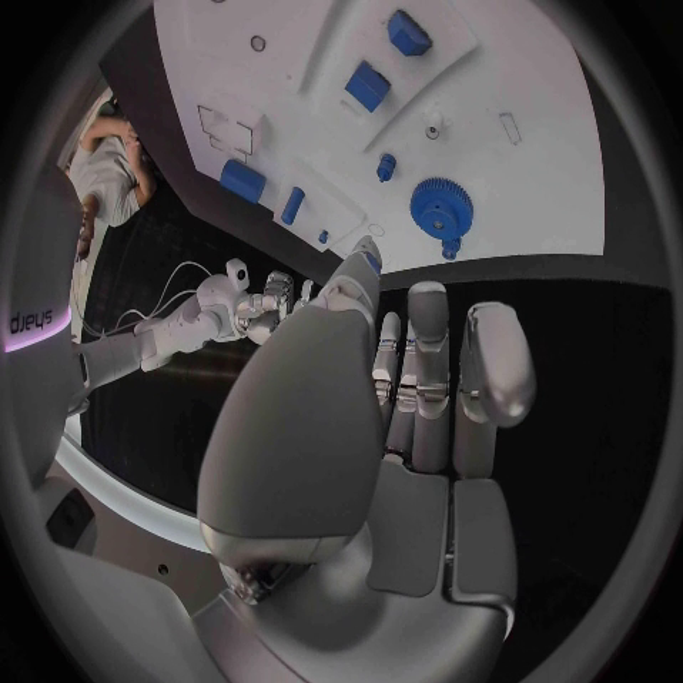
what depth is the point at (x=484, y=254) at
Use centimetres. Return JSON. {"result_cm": 16.6}
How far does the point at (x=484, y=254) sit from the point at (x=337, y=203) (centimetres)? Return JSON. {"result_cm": 17.2}
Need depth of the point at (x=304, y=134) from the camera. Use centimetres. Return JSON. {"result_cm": 13.6}
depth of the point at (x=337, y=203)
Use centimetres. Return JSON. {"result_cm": 19.7}
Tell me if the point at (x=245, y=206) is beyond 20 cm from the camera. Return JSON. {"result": true}
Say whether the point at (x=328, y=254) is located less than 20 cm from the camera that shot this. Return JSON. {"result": false}
